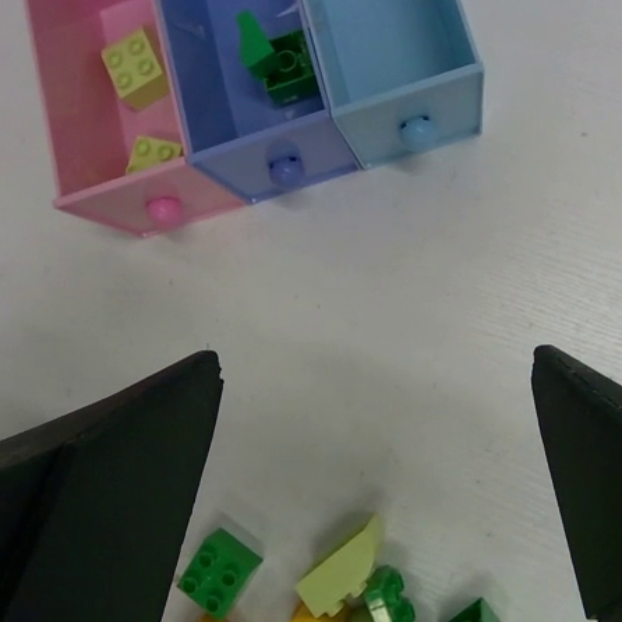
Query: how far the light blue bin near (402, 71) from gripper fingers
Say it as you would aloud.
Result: twenty-four centimetres
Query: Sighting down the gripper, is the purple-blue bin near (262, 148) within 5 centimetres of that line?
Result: no
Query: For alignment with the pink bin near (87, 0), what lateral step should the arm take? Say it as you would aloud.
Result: left: nineteen centimetres
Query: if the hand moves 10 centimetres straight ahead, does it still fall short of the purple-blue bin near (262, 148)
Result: yes
